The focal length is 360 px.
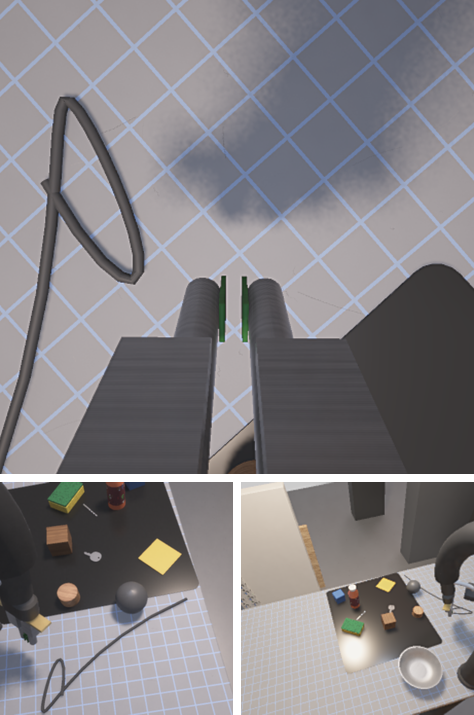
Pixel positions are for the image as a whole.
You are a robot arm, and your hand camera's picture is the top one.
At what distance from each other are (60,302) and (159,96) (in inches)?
4.82

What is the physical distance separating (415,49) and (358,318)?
0.473 ft

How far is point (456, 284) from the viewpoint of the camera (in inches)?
7.59

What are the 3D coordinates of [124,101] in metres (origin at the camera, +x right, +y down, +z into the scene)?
(-0.059, -0.072, 0.192)

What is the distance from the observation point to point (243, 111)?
7.52 inches

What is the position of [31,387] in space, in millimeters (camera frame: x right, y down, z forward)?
(-113, 83, 201)

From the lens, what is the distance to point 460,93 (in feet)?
0.620

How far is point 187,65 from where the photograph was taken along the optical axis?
0.190m

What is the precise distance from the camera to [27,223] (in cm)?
19.6

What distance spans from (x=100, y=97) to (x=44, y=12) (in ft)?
0.174

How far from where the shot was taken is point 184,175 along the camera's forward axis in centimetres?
19.3

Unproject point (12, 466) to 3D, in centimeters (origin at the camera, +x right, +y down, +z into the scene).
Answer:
(-12.5, 12.7, 20.3)

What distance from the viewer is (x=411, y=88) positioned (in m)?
0.189

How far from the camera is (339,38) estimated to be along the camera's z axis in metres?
0.188

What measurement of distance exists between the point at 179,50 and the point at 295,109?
0.224 ft

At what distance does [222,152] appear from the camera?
0.631ft

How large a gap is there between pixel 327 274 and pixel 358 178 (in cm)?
5.3
